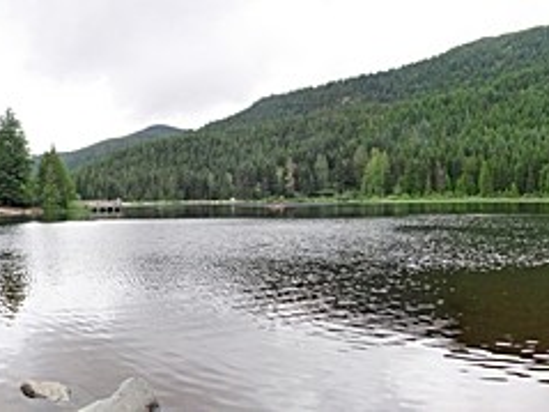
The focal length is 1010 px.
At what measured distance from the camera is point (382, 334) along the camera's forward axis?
92.1 feet

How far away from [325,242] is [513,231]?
15.9 m

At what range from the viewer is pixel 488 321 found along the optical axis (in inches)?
1167

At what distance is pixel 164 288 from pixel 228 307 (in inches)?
303

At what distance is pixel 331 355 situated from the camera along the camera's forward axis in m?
25.3

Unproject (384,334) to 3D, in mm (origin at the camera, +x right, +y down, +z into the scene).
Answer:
(3045, 3567, 28052)

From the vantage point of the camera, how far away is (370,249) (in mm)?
61159

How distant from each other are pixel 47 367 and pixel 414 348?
879 cm

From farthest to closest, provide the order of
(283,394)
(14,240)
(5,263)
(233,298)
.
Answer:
1. (14,240)
2. (5,263)
3. (233,298)
4. (283,394)

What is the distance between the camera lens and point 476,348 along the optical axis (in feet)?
82.7

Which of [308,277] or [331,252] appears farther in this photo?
[331,252]

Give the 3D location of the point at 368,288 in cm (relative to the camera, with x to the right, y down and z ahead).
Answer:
(368, 323, 3964)

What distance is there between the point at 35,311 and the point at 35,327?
4.21m

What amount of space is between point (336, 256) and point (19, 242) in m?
29.8

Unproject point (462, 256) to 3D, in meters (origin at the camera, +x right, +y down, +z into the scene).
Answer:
(9.85, 2.68, 52.67)

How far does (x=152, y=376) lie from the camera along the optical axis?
24.0 meters

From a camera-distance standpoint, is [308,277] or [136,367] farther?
[308,277]

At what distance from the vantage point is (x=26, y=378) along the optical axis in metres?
24.6

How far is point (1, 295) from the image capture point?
140ft

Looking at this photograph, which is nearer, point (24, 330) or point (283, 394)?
point (283, 394)

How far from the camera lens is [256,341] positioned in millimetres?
28095

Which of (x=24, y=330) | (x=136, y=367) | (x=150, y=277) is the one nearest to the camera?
(x=136, y=367)

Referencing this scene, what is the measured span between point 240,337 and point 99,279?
66.1 ft
